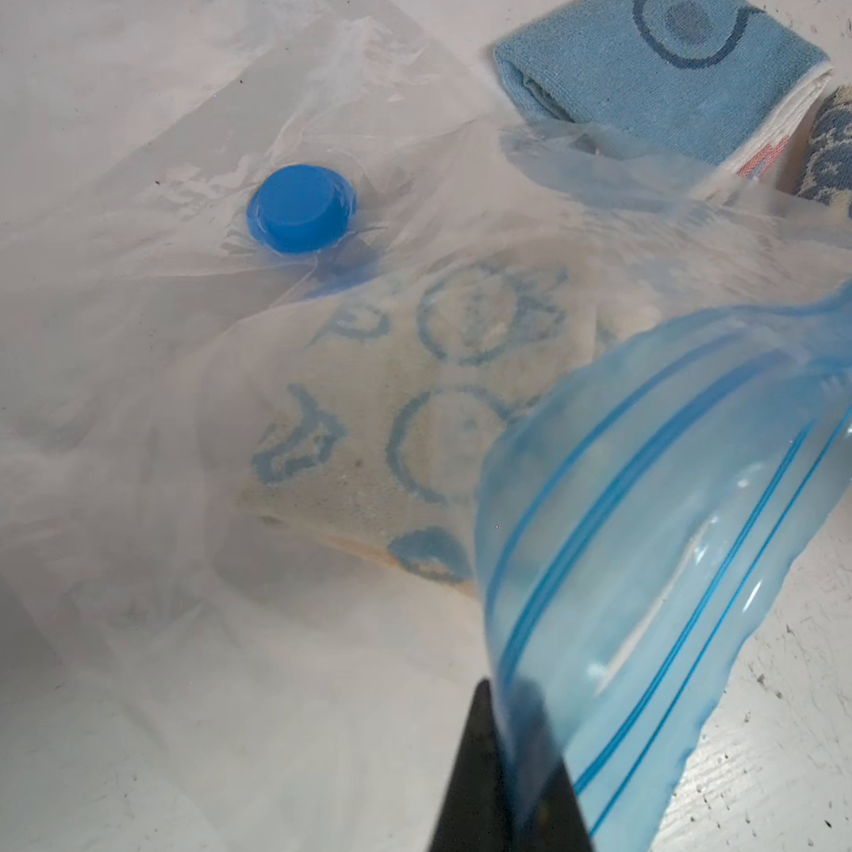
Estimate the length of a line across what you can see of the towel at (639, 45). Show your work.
Physical size ≈ 15.9 cm
Opposite edges: (538, 19), (820, 93)
Size in pixels = √((820 − 538)² + (93 − 19)²) = 292 px
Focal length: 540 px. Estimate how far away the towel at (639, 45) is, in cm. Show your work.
Depth = focal length × physical size / size in pixels = 540 × 15.9 / 292 = 29.4 cm
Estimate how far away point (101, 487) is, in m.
0.232
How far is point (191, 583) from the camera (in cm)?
22.7
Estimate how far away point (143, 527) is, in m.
0.230
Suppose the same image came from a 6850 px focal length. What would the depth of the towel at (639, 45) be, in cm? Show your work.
Depth = focal length × physical size / size in pixels = 6850 × 15.9 / 292 = 373.0 cm
